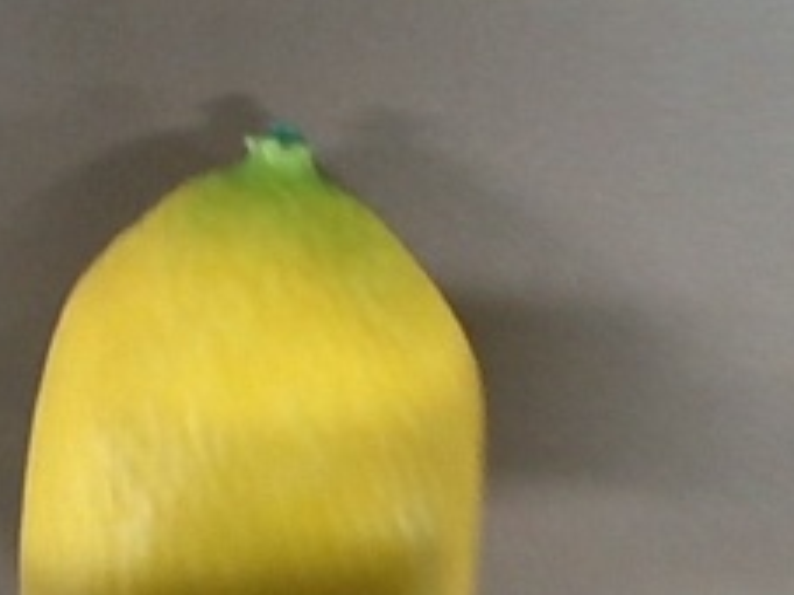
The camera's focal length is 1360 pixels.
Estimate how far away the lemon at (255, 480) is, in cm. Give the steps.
Actual size: about 5.5 cm
Edge pixels: (30, 462), (480, 499)
Size in the image = sqrt((480 - 30)^2 + (499 - 462)^2) = 452 px
Distance = focal length * actual size / size in the image = 1360 * 5.5 / 452 = 16.5 cm
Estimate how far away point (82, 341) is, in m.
0.16
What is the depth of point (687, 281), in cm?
19.9
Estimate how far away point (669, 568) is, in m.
0.22
